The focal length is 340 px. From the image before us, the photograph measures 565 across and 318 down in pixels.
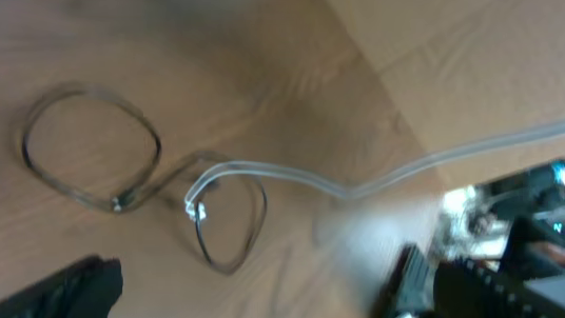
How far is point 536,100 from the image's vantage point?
791 millimetres

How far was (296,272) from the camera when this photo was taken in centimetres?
50.5

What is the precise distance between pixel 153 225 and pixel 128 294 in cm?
7.6

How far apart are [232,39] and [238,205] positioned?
311 mm

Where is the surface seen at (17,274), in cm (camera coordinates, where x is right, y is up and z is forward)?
(-23.1, -10.1, 29.6)

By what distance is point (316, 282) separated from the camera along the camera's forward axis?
52.4 centimetres

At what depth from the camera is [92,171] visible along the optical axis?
1.211 feet

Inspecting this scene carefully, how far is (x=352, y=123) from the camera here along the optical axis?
30.57 inches

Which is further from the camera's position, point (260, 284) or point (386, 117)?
point (386, 117)

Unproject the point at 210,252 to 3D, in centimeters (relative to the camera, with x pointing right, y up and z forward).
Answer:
(-9.0, -11.6, 42.7)

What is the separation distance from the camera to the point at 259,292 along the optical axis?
17.75 inches

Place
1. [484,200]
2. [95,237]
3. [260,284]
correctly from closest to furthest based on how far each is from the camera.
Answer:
[95,237]
[260,284]
[484,200]

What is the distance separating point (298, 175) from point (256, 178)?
3.69 inches

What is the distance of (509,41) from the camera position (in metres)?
0.765

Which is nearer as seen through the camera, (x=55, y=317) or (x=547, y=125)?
(x=55, y=317)

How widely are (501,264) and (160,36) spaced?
2060 mm

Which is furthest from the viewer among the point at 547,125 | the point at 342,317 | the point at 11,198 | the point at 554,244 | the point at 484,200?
the point at 484,200

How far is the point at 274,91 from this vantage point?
63.4cm

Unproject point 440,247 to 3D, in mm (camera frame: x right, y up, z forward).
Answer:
(1278, -722, 2775)

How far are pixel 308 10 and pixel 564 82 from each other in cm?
60.2

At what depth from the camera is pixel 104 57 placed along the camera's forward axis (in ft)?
1.409

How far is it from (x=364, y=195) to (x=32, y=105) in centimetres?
56.6

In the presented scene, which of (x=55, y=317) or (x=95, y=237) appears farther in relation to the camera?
(x=95, y=237)
